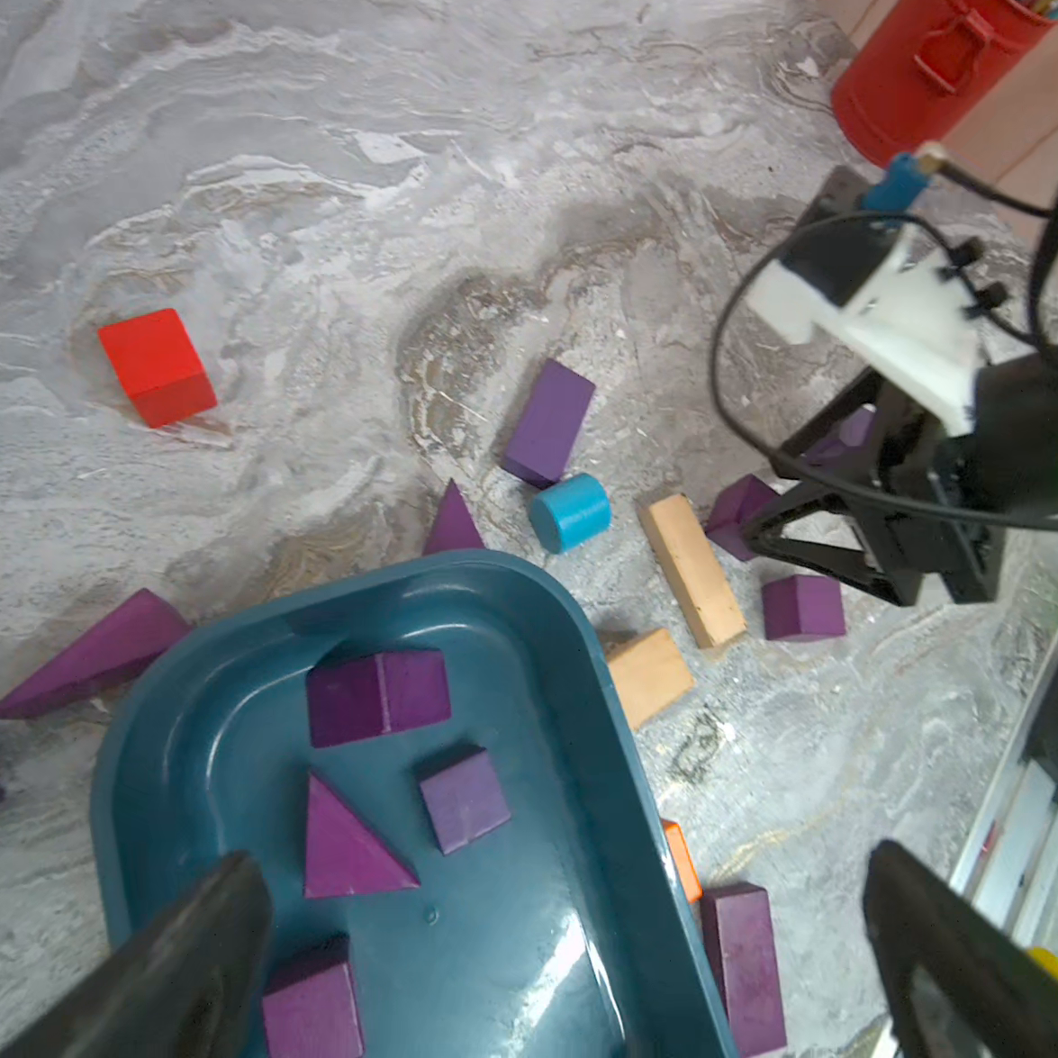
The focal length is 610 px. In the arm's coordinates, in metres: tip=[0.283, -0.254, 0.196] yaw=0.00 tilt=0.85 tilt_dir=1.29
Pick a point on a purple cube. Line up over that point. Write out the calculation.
Purple cube: at (463, 793)
Spot straight below the gripper: (446, 802)
Offset right in the image ≈ 0.007 m
Offset up in the image ≈ 0.003 m
Image right, in the arm's axes = (cos(yaw), sin(yaw)) = (cos(0.00), sin(0.00)) = (1.000, 0.000)
Image up, in the arm's axes = (-sin(yaw), cos(yaw)) = (0.000, 1.000)
Move = offset right × image right + offset up × image up = 0.007 × (1.000, 0.000) + 0.003 × (0.000, 1.000) = (0.007, 0.003) m
Target = tip + move = (0.283, -0.254) + (0.007, 0.003) = (0.290, -0.251) m
Distance to move = √(0.007² + 0.003²) = 0.008 m
Lined up before the move (within 0.02 m)? 0.008 < 0.02, so yes
